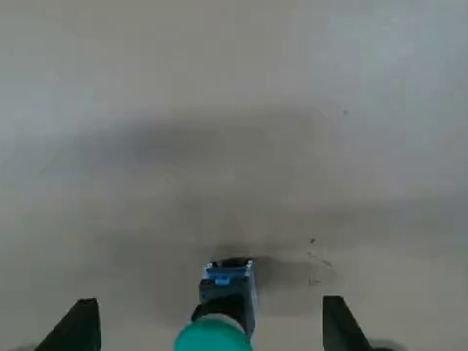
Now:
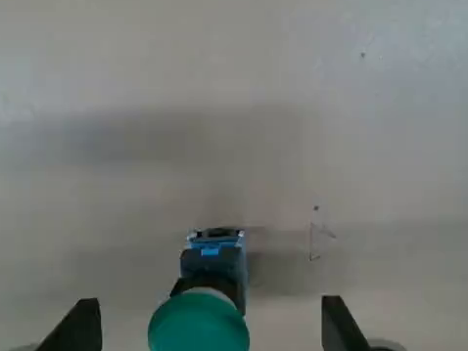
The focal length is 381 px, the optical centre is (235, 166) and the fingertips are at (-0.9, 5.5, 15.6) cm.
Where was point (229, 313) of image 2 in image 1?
[237, 335]
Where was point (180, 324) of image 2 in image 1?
[198, 344]
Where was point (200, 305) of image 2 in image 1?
[213, 329]
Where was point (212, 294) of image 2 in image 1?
[224, 319]
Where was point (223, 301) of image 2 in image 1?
[233, 326]
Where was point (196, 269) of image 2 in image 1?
[211, 296]
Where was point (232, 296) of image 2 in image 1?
[241, 321]
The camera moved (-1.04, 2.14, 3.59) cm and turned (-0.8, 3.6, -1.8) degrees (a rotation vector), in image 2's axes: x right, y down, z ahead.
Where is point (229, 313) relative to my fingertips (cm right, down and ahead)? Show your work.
Same point in image 1: (237, 335)
Lens distortion: small
Without the rotation = (237, 335) rotated by (0.8, -3.6, 1.8) degrees = (208, 329)
Parallax in x = 208 − 229 = -21 px
Pixels from centre = 208 − 235 = -27 px
Depth = (focal length × move right − pixels from centre × move ahead) / parallax = (381 × (-1.04) − (-27) × 3.59) / (-21) = (-396.24 − (-96.93)) / (-21) = -299.31 / (-21) = 14.3 cm
Right of the camera = (x − centre x) × depth / focal length = (229 − 235) × 14.3 / 381 = -0.2 cm
Down from the camera = (y − centre y) × depth / focal length = (313 − 166) × 14.3 / 381 = 5.5 cm
Offset = (right, down, depth) − fingertips = (-0.2, 5.5, 14.3) − (-0.9, 5.5, 15.6) = (0.7, 0.0, -1.3) cm
Is that point where the fingertips would close? yes
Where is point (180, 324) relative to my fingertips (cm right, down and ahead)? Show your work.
Same point in image 1: (198, 344)
Lens distortion: small, but there's too little parallax to triangulate reliably
Depth ≈ 13.9 cm
Right of the camera = (x − centre x) × depth / focal length = (180 − 235) × 13.9 / 381 = -2.0 cm
Down from the camera = (y − centre y) × depth / focal length = (324 − 166) × 13.9 / 381 = 5.8 cm
Offset = (right, down, depth) − fingertips = (-2.0, 5.8, 13.9) − (-0.9, 5.5, 15.6) = (-1.1, 0.3, -1.7) cm
Is that point where the fingertips would close? yes
